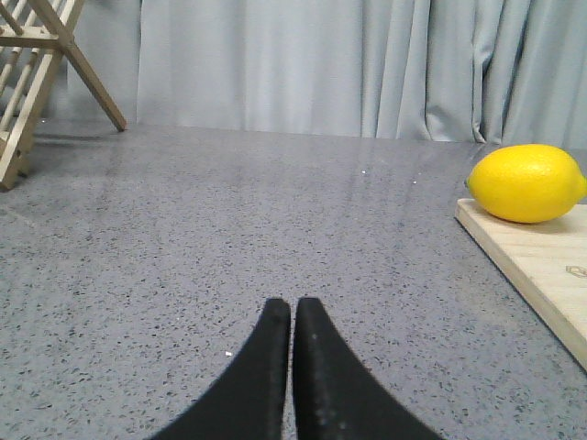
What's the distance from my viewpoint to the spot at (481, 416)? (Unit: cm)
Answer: 21.5 cm.
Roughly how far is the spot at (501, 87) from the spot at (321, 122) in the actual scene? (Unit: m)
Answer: 0.290 m.
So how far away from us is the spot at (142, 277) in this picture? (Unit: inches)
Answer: 12.4 in.
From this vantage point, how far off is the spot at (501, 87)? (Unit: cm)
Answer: 72.5 cm.
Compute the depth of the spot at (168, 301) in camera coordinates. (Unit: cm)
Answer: 28.9 cm.
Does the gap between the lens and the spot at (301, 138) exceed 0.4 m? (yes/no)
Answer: Yes.
